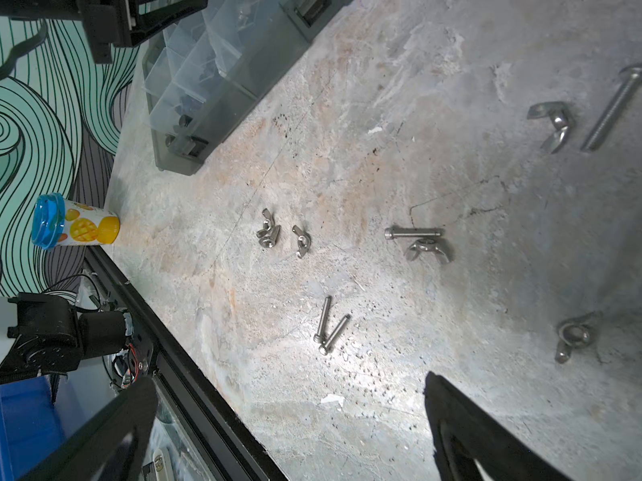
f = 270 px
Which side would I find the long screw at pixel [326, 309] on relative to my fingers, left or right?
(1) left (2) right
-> 2
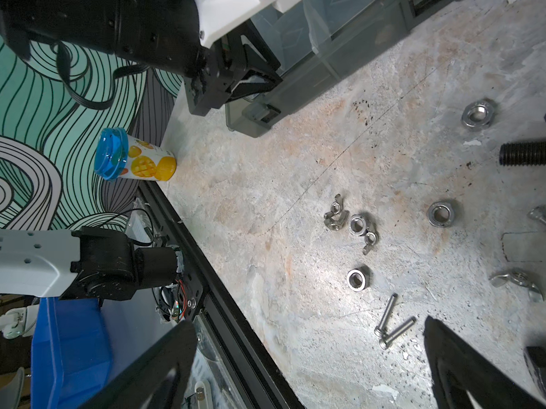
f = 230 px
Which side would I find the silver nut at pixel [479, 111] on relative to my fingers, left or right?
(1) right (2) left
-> 1
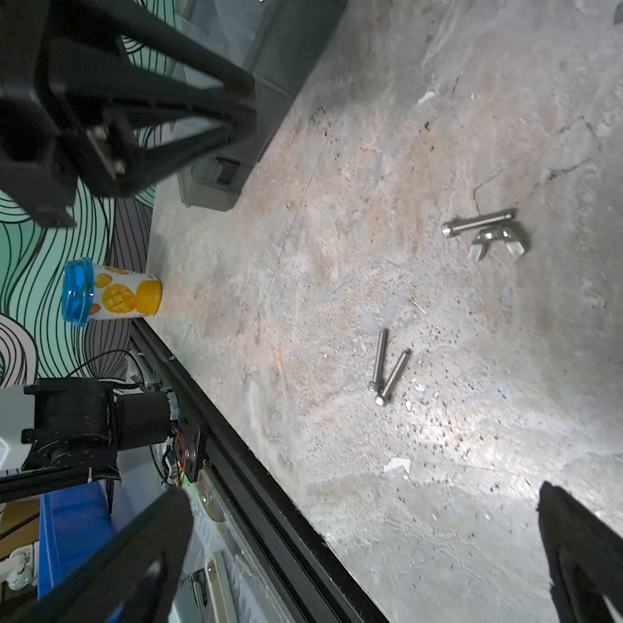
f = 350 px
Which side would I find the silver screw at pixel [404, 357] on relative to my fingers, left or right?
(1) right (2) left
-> 1
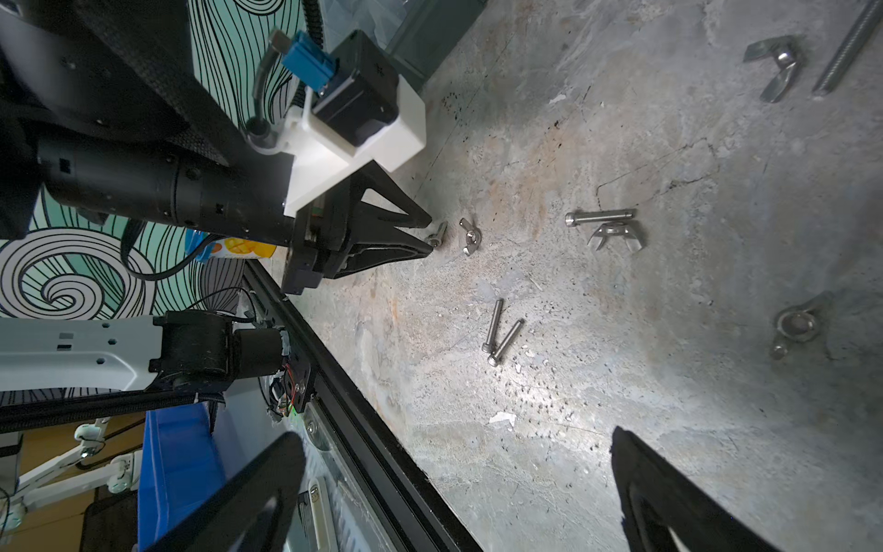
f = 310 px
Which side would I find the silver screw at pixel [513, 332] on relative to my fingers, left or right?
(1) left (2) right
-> 2
